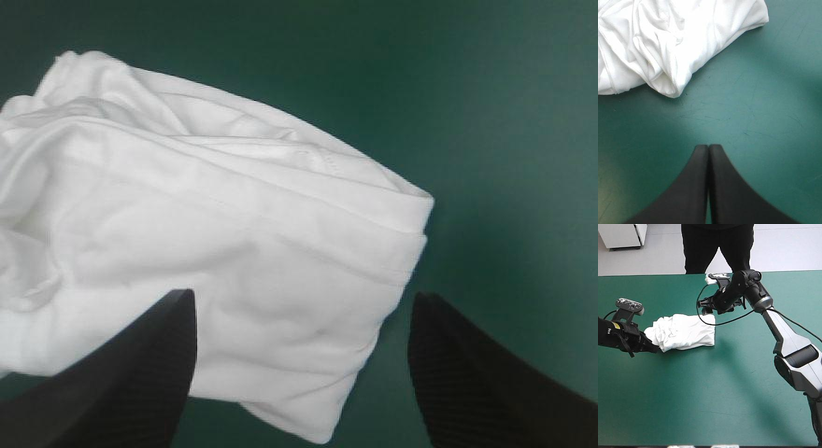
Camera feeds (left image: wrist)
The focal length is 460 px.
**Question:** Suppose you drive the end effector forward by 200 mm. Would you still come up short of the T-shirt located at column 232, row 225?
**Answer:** No

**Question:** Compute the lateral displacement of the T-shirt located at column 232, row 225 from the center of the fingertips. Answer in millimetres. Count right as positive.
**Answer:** -30

